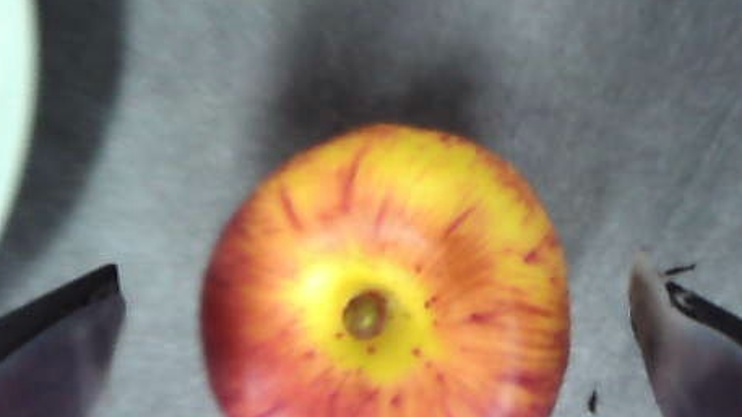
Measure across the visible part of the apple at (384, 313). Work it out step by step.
Actual span ~ 6.4 cm
Edges: (202, 330), (568, 296)
Apparent span = sqrt((568 - 202)**2 + (330 - 296)**2) = 368 px
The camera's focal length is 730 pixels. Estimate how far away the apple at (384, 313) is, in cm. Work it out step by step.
Depth = focal length * actual span / apparent span = 730 * 6.4 / 368 = 12.7 cm
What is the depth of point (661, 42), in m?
0.184
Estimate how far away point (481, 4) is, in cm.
18.5
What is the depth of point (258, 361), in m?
0.124
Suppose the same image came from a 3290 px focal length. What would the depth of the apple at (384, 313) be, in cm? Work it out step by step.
Depth = focal length * actual span / apparent span = 3290 * 6.4 / 368 = 57.2 cm
